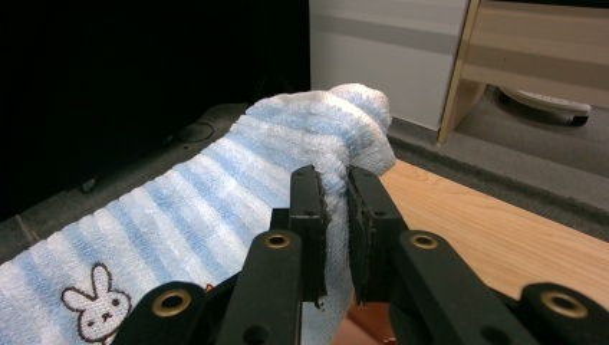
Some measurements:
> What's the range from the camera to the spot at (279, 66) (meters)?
Roughly 1.42 m.
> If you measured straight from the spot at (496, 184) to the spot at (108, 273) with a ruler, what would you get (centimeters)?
Close to 142 cm.
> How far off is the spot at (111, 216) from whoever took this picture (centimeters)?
Estimated at 13 cm.
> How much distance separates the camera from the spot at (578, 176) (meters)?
That's 1.20 m.
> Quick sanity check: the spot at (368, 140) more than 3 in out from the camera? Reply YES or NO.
YES.
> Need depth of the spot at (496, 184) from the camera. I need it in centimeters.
Roughly 125 cm from the viewpoint.
